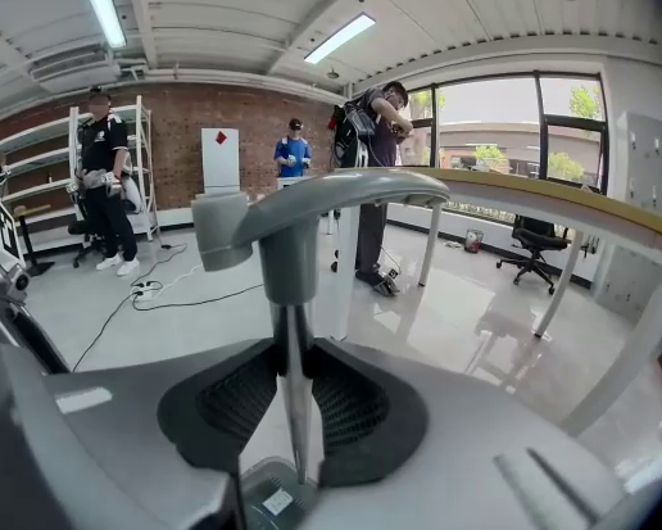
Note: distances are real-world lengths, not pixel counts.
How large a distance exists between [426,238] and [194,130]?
157.72 inches

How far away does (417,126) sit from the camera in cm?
285.7

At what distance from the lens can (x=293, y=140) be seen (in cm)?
232.9

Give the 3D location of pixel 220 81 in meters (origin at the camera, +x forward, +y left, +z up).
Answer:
(1.928, 1.623, 2.852)

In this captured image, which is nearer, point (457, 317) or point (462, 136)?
point (457, 317)

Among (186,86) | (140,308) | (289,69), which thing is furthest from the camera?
(289,69)

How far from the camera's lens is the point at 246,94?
2377 mm

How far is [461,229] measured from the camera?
262.5cm

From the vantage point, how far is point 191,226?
2.67 meters

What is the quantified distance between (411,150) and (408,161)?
193mm

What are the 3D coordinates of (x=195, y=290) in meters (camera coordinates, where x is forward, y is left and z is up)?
(1.121, 0.909, -0.192)

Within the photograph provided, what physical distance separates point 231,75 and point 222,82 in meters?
0.27

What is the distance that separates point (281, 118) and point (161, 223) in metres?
2.83

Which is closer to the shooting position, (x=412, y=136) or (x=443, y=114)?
(x=443, y=114)

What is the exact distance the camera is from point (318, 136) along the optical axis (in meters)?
3.46

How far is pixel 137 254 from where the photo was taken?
149.7cm

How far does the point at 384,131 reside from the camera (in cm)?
107.6

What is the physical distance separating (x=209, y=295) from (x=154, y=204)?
238.4 centimetres

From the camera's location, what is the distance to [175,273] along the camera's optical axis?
127.3 centimetres

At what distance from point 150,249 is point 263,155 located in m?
2.41

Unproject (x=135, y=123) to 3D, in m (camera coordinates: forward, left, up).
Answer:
(1.508, 2.780, 2.040)

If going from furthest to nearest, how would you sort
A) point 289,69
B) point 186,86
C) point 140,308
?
point 289,69 > point 186,86 > point 140,308
